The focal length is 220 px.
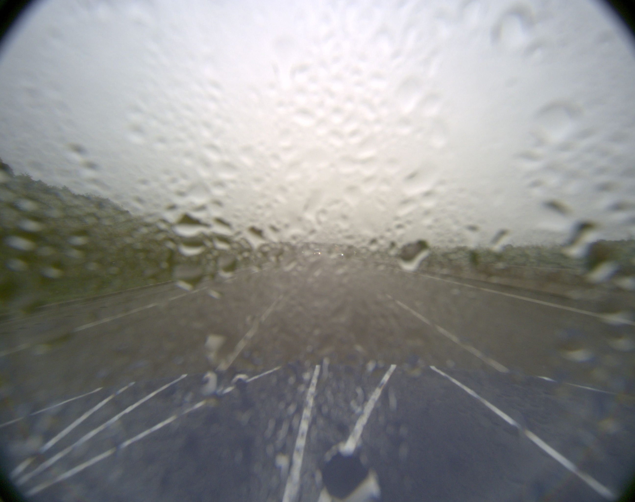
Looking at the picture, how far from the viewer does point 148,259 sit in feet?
55.3

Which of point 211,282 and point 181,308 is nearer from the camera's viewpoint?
point 181,308

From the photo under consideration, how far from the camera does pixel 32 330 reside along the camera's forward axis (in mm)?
5290

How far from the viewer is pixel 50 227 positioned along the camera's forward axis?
14325mm

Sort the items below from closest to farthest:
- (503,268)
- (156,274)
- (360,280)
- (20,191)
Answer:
(503,268) → (360,280) → (156,274) → (20,191)

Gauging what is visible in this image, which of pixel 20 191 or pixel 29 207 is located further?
pixel 20 191

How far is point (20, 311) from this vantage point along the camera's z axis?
6825 mm

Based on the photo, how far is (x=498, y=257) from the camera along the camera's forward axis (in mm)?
9791

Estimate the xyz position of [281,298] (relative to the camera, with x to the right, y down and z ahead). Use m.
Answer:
(-1.32, 1.60, 7.88)

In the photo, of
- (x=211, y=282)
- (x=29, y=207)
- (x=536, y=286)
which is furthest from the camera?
(x=29, y=207)

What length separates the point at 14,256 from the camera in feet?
32.8

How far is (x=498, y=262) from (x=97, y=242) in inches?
928

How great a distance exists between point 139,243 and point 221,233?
42.8 m

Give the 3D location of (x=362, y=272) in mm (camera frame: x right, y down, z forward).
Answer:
(3197, 1386, 16160)

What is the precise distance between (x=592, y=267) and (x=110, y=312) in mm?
14123

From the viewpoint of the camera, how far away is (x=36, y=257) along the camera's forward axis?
35.2 feet

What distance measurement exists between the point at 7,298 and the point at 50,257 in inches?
144

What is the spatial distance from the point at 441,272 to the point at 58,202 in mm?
35786

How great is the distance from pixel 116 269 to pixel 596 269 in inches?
844

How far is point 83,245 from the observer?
556 inches

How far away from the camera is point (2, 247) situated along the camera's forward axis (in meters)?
10.1

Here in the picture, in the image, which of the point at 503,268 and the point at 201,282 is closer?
the point at 503,268

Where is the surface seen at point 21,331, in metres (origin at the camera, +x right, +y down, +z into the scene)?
(-6.90, 1.81, 5.18)
